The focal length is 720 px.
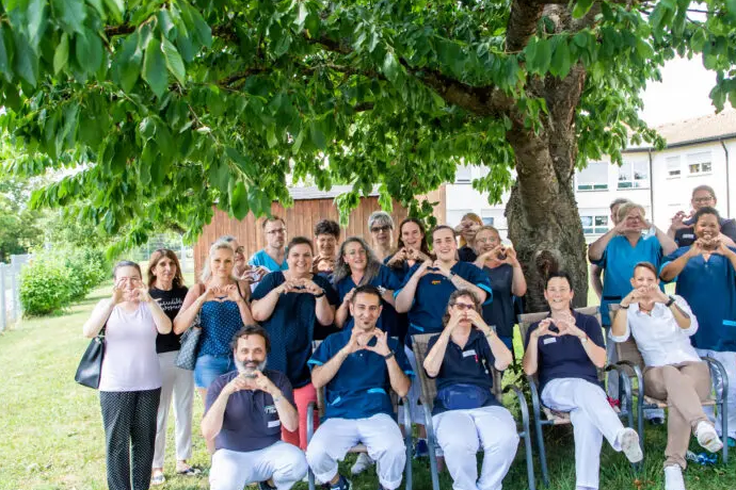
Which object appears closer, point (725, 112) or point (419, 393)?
point (419, 393)

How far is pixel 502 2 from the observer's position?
656cm

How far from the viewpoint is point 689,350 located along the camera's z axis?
555 centimetres

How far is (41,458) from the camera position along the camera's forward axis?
6.71 metres

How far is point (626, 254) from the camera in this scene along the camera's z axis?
20.2 ft

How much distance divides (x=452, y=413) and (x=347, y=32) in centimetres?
272

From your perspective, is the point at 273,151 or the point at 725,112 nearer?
the point at 273,151

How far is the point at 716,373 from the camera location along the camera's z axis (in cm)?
551

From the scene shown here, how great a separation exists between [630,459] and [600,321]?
4.64 ft

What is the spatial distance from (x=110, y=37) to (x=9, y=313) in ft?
56.5

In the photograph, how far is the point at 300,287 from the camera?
17.9ft

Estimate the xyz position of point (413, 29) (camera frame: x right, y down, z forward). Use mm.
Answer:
(310, -1460, 4830)

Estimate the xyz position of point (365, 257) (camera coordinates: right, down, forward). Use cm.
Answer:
(-2, 10, 584)

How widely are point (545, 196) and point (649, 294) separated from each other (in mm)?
1260

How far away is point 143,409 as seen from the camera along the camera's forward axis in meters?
5.30

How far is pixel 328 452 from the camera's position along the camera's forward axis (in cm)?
485

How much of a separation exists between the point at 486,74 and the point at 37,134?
260 cm

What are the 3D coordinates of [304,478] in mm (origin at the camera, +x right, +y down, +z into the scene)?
(-465, 1739, 5390)

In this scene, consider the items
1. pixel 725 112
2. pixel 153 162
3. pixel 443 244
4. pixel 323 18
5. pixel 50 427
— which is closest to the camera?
pixel 153 162

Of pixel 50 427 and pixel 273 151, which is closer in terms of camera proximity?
pixel 273 151

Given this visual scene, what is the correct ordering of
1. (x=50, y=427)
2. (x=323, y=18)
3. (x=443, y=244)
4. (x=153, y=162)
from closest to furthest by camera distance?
(x=153, y=162) → (x=323, y=18) → (x=443, y=244) → (x=50, y=427)

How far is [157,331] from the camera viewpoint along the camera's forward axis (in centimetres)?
568

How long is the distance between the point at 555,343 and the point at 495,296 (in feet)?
2.31
